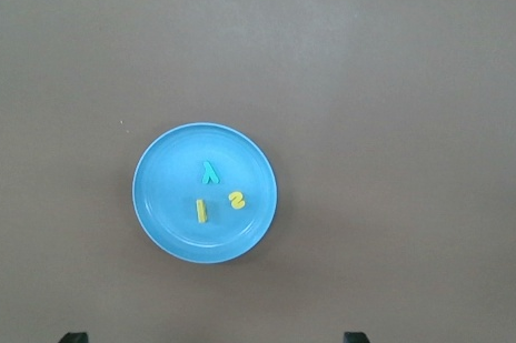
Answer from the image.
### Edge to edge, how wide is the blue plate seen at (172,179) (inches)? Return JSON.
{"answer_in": 7.8}

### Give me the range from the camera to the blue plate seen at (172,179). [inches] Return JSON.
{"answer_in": 23.9}

